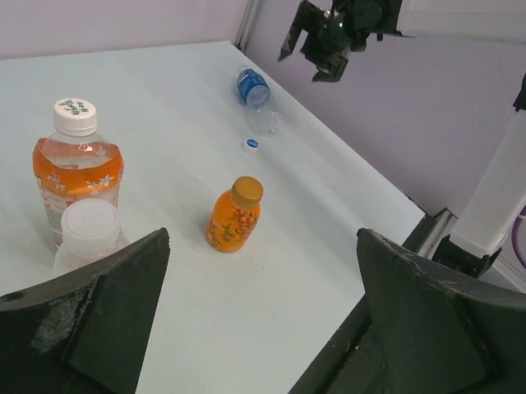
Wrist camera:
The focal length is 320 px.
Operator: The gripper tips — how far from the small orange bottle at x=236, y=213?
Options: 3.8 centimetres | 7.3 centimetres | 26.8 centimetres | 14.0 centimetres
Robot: 26.8 centimetres
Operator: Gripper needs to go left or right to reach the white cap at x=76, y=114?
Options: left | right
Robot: left
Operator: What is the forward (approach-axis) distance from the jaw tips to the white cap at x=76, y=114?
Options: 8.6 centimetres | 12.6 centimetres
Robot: 12.6 centimetres
